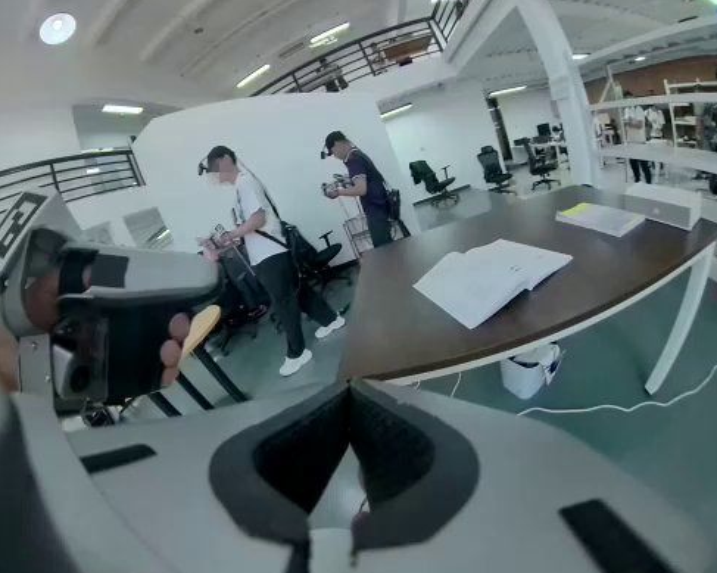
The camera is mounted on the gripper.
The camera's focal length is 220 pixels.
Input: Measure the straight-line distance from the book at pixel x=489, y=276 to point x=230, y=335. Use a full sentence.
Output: The vector from the book at pixel x=489, y=276 to point x=230, y=335 has a length of 9.9 ft.
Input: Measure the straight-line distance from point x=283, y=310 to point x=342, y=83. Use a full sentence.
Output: The vector from point x=283, y=310 to point x=342, y=83 has a length of 13.7 ft.
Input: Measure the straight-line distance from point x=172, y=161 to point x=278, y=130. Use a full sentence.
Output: The vector from point x=172, y=161 to point x=278, y=130 has a length of 4.4 ft.
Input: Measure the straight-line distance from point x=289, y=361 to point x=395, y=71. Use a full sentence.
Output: The vector from point x=289, y=361 to point x=395, y=71 has a length of 15.4 ft.
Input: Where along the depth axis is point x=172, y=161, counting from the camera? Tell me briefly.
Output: Point x=172, y=161 is at a depth of 6.4 ft.
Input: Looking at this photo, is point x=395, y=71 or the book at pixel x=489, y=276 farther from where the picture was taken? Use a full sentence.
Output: Of point x=395, y=71 and the book at pixel x=489, y=276, the one sitting further away is point x=395, y=71.
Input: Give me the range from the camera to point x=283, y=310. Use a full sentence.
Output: The distance from the camera to point x=283, y=310 comes out to 5.8 ft.
